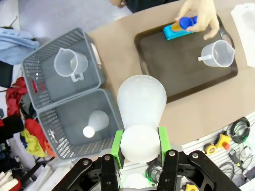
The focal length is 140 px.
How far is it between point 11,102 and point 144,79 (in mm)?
1787

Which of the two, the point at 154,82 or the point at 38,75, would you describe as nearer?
the point at 154,82

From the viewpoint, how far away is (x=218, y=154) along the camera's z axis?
73.3 cm

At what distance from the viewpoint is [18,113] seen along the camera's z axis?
135.7 cm

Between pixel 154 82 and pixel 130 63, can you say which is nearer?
pixel 154 82

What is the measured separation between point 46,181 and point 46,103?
1593mm

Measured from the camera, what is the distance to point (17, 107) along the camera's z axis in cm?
134.0

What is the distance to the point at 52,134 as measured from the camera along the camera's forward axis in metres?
0.537

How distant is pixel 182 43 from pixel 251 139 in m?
0.722

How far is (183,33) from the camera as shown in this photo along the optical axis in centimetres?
48.2

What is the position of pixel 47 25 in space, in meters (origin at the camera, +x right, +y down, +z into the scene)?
(-1.002, -0.884, 1.425)

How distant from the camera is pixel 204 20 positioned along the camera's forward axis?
33.0cm

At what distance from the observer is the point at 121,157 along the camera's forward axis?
0.392 feet

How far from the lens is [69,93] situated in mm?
588

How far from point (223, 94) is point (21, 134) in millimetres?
2040

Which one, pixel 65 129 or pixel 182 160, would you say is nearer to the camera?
pixel 182 160

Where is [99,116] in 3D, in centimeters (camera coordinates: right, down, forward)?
(-11.5, 7.2, 54.6)
